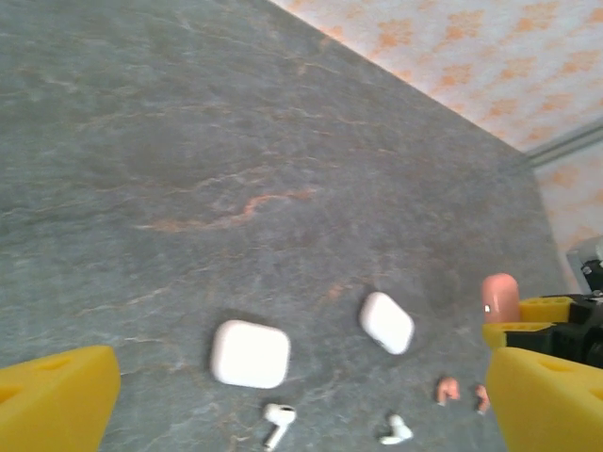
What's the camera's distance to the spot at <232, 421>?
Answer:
10.4 in
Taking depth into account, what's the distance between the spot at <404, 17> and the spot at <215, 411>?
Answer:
20.4 in
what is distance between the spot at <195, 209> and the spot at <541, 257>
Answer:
24.4 in
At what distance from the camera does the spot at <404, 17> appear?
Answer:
19.5 in
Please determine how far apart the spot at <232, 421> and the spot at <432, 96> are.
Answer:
23.3 in
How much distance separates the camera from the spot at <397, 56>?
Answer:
21.9 in
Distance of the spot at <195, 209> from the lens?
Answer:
11.8 in
